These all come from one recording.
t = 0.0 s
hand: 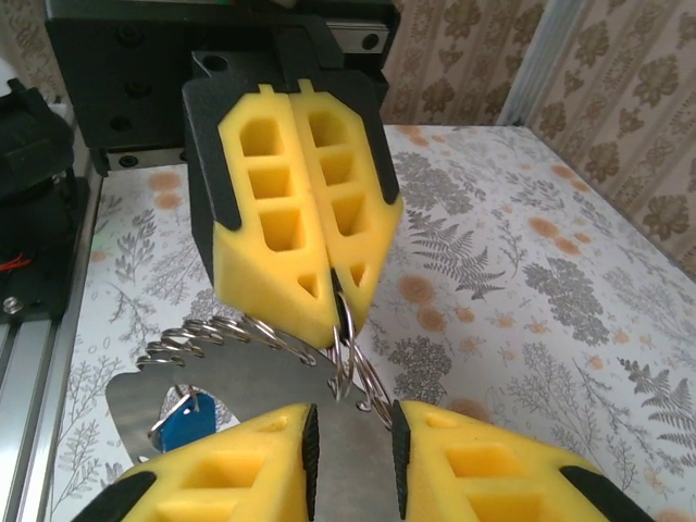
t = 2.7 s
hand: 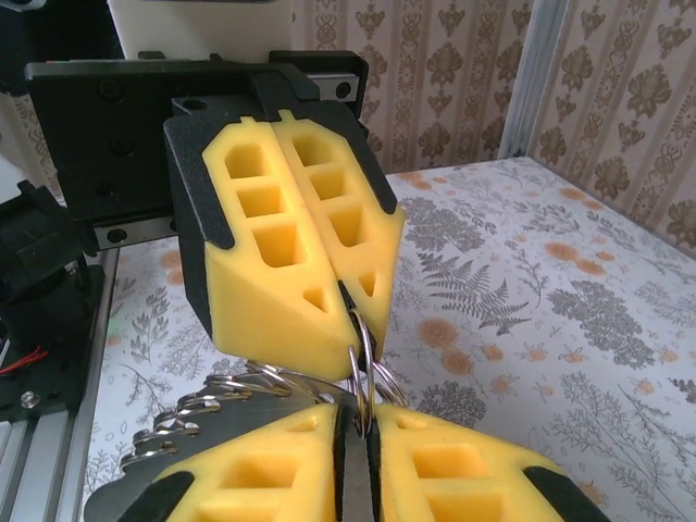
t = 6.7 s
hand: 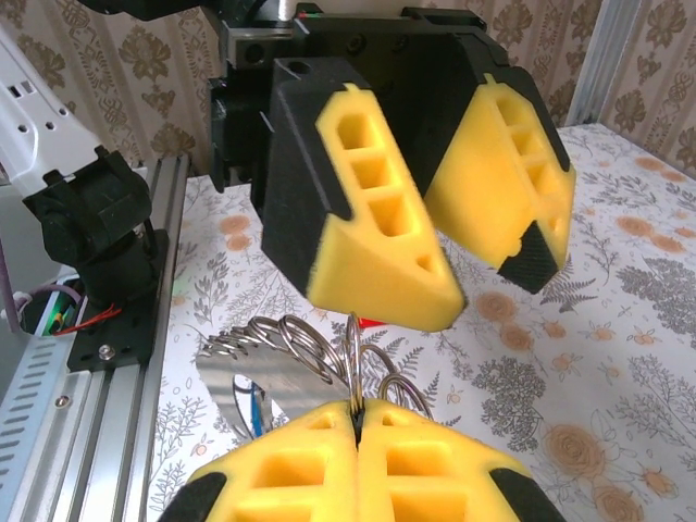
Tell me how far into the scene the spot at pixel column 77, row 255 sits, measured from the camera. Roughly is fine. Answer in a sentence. The depth at the spot at pixel column 77, row 255 is 14 inches.
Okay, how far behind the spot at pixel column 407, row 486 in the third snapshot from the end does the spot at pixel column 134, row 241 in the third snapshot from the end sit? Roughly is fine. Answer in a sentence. How much farther the spot at pixel column 134, row 241 in the third snapshot from the end is than the spot at pixel column 407, row 486 in the third snapshot from the end from the camera: 14 inches.
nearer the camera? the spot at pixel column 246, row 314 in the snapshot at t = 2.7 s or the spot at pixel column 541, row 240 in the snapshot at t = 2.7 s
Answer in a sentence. Of the spot at pixel column 246, row 314 in the snapshot at t = 2.7 s and the spot at pixel column 541, row 240 in the snapshot at t = 2.7 s, the shallower in depth is the spot at pixel column 246, row 314 in the snapshot at t = 2.7 s.
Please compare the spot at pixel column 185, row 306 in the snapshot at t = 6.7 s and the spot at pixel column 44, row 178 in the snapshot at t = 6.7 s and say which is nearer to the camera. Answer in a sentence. In the depth comparison of the spot at pixel column 185, row 306 in the snapshot at t = 6.7 s and the spot at pixel column 44, row 178 in the snapshot at t = 6.7 s, the closer one is the spot at pixel column 44, row 178 in the snapshot at t = 6.7 s.
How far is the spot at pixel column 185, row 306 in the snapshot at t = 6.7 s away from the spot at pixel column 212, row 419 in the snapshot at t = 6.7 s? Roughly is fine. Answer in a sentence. The distance of the spot at pixel column 185, row 306 in the snapshot at t = 6.7 s from the spot at pixel column 212, row 419 in the snapshot at t = 6.7 s is about 6 inches.
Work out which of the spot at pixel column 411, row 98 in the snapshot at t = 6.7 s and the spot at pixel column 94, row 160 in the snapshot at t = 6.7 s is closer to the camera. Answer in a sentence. Comparing how far the spot at pixel column 411, row 98 in the snapshot at t = 6.7 s and the spot at pixel column 94, row 160 in the snapshot at t = 6.7 s are from the camera, the nearer is the spot at pixel column 411, row 98 in the snapshot at t = 6.7 s.
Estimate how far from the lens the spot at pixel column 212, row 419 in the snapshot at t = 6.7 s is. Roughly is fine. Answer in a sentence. The range from the camera to the spot at pixel column 212, row 419 in the snapshot at t = 6.7 s is 13 inches.
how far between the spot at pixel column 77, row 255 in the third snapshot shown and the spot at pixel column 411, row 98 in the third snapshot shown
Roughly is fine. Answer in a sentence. The distance of the spot at pixel column 77, row 255 in the third snapshot shown from the spot at pixel column 411, row 98 in the third snapshot shown is about 13 inches.
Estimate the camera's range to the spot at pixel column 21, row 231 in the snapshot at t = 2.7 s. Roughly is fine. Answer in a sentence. The depth at the spot at pixel column 21, row 231 in the snapshot at t = 2.7 s is 13 inches.
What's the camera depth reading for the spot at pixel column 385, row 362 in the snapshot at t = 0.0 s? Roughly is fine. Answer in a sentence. The range from the camera to the spot at pixel column 385, row 362 in the snapshot at t = 0.0 s is 15 inches.
